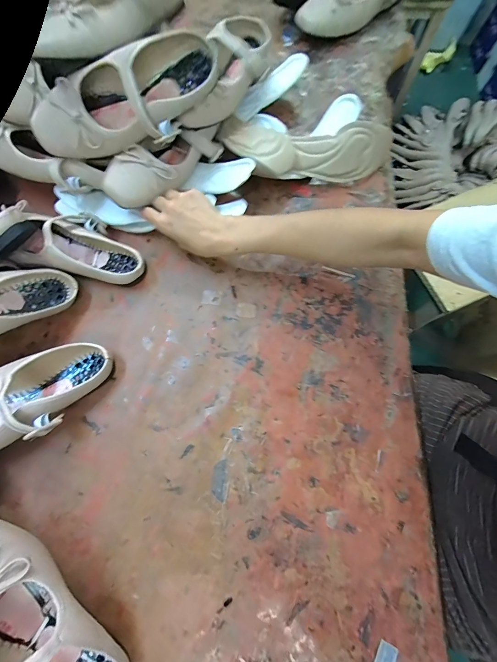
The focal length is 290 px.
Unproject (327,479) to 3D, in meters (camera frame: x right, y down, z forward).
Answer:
(0.099, 0.185, 0.367)

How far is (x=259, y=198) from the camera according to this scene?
1.528ft

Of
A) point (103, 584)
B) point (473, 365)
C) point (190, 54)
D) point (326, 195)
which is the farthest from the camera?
point (473, 365)

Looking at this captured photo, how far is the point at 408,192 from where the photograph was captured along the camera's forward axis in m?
1.063

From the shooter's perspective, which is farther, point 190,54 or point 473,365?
point 473,365

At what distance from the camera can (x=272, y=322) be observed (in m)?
0.417

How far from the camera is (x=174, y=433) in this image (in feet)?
1.251

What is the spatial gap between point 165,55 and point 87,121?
0.128m

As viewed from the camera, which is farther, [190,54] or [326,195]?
[326,195]

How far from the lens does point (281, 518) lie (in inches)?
13.97

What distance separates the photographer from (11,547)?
0.276 meters

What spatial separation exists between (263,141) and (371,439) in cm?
44.6

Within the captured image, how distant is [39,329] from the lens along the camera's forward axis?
416mm

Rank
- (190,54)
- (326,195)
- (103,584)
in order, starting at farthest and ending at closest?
(326,195) > (190,54) > (103,584)

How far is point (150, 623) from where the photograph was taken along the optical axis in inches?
12.98

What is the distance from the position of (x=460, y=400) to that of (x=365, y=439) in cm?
17.9

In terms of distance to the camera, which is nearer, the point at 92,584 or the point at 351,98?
the point at 92,584

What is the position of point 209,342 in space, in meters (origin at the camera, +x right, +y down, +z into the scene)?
(-0.055, 0.016, 0.413)

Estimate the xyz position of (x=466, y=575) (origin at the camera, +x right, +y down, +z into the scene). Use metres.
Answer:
(0.268, 0.301, 0.361)

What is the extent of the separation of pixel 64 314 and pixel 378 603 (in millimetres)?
539

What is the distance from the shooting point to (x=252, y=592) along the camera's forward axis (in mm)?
335

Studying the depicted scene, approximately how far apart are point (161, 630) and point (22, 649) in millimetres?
132

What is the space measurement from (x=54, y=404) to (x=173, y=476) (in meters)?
0.168
